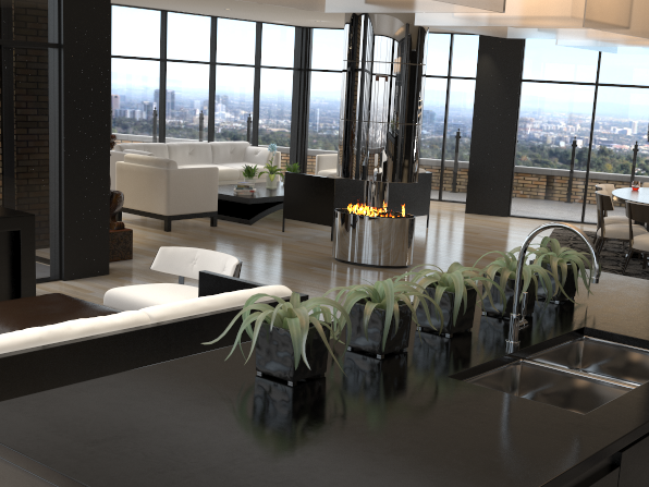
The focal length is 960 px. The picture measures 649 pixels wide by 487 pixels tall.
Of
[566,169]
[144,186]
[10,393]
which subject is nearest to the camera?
[10,393]

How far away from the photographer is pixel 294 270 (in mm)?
9578

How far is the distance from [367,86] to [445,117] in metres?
6.36

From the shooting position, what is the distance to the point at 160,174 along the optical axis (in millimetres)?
11474

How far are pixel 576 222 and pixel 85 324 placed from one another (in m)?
11.2

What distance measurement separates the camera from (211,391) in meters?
2.47

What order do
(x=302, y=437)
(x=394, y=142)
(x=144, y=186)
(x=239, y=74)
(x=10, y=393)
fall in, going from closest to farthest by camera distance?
(x=302, y=437) → (x=10, y=393) → (x=394, y=142) → (x=144, y=186) → (x=239, y=74)

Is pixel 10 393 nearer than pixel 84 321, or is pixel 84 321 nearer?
pixel 10 393

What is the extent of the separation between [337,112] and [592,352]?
13411 mm

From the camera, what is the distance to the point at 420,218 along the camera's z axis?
45.5ft

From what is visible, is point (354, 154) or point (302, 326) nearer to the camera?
point (302, 326)

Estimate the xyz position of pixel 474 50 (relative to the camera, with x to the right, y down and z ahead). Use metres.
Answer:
(2.42, -3.11, 15.59)

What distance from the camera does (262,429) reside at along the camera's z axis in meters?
2.22

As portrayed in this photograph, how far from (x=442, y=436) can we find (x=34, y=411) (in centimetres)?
96

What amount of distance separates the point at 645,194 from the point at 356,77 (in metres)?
3.90

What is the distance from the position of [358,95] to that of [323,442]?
7853 millimetres

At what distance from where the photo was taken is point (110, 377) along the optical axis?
2.55 meters

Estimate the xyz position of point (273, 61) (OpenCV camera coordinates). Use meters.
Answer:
(-0.83, -2.99, 16.01)

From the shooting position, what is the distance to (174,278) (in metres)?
8.93

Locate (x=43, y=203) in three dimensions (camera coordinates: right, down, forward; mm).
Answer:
(-2437, -346, 8421)

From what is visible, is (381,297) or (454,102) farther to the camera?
(454,102)

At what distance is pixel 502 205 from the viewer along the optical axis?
14.5 meters

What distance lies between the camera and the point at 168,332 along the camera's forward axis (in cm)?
439
